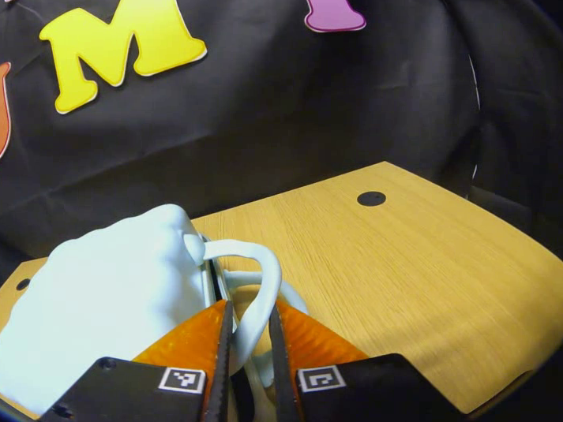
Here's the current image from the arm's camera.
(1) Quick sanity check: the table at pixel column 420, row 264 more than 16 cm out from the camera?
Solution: Yes.
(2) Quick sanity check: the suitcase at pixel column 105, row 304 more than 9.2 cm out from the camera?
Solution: Yes.
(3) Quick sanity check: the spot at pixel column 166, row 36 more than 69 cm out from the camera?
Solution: No.
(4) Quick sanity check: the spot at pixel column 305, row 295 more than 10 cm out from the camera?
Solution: Yes.
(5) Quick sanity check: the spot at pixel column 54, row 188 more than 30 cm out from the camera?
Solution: Yes.
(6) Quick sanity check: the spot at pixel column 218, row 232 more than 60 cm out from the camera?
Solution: No.
